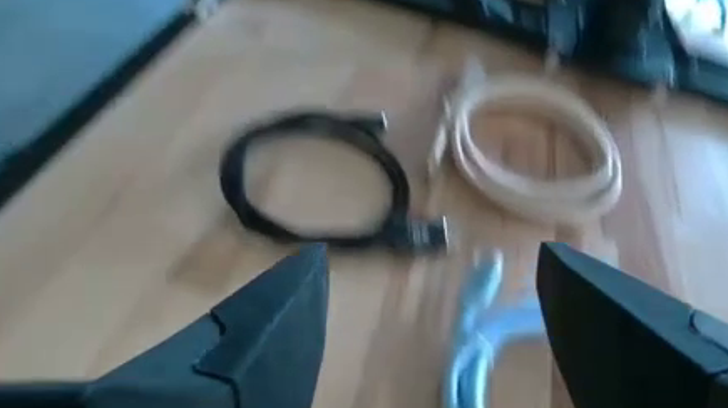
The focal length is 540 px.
The forward distance from the fingertips along the approach axis to the black coil at (322,186) is 0.233 metres.
The off-center distance of the white coil at (531,142) from the gripper centerline is 0.101 metres right.
Depth-wise, along the approach, the white coil at (531,142) lies in front of the fingers by 0.317 metres.
Compared with the jaws, the black coil at (322,186) is off to the left.
